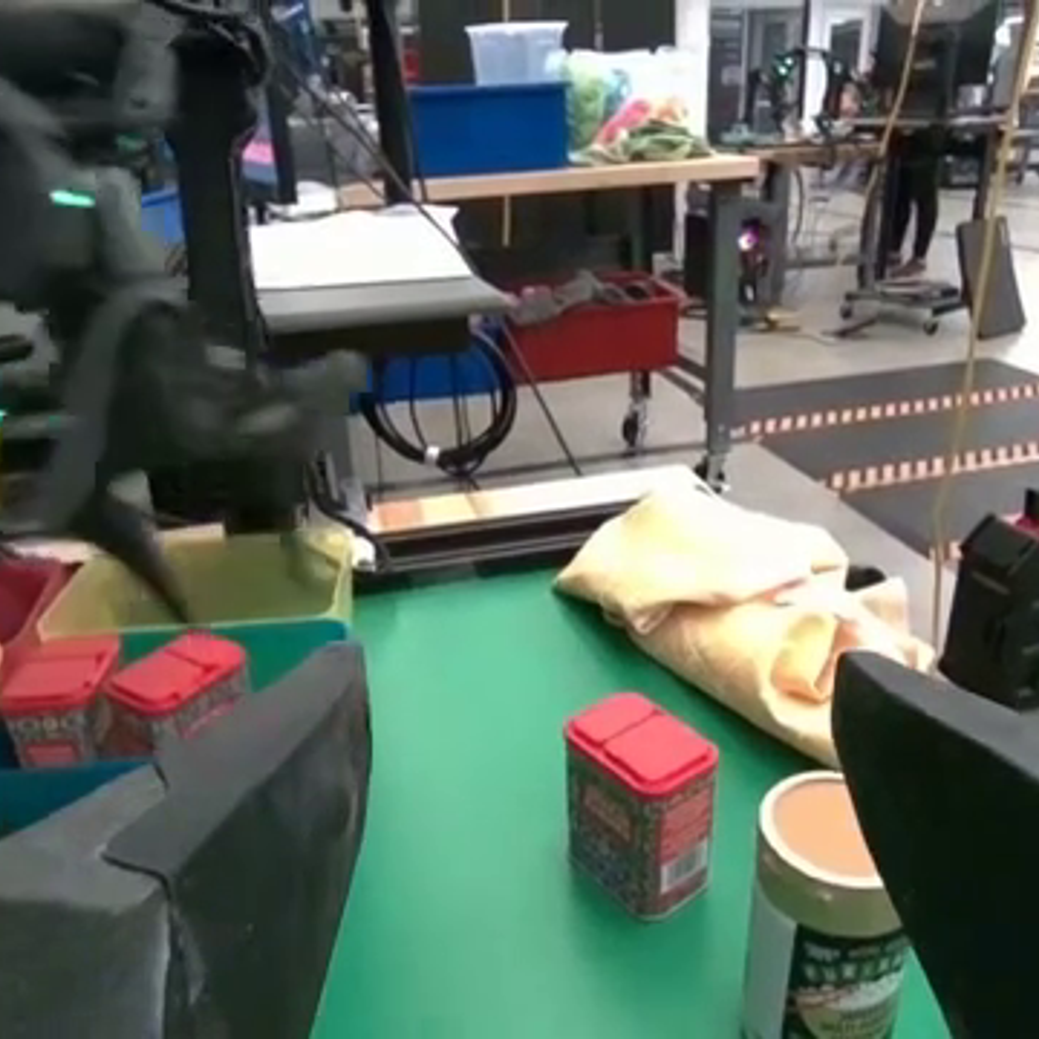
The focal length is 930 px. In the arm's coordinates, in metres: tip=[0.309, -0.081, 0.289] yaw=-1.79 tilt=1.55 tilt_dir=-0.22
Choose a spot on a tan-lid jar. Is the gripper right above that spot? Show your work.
Tan-lid jar: at (835, 896)
Spot straight below the gripper: below the image
Offset right in the image ≈ 0.090 m
Offset up in the image ≈ 0.148 m
Image right, in the arm's axes = (cos(yaw), sin(yaw)) = (cos(-1.79), sin(-1.79)) = (-0.217, -0.976)
Image up, in the arm's axes = (-sin(yaw), cos(yaw)) = (0.976, -0.217)
Move = offset right × image right + offset up × image up = 0.090 × (-0.217, -0.976) + 0.148 × (0.976, -0.217) = (0.125, -0.120) m
New position = tip + move = (0.309, -0.081) + (0.125, -0.120) = (0.434, -0.201) m
Length of the move = √(0.125² + (-0.120)²) = 0.173 m
Lined up (within 0.02 m)? 0.173 ≥ 0.02, so no
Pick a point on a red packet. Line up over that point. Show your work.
Red packet: at (633, 803)
Spot straight below the gripper: below the image
Offset right in the image ≈ 0.033 m
Offset up in the image ≈ 0.243 m
Image right, in the arm's axes = (cos(yaw), sin(yaw)) = (cos(-1.79), sin(-1.79)) = (-0.217, -0.976)
Image up, in the arm's axes = (-sin(yaw), cos(yaw)) = (0.976, -0.217)
Move = offset right × image right + offset up × image up = 0.033 × (-0.217, -0.976) + 0.243 × (0.976, -0.217) = (0.230, -0.085) m
New position = tip + move = (0.309, -0.081) + (0.230, -0.085) = (0.539, -0.166) m
Length of the move = √(0.230² + (-0.085)²) = 0.245 m
Already lined up (within 0.02 m)? 0.245 ≥ 0.02, so no
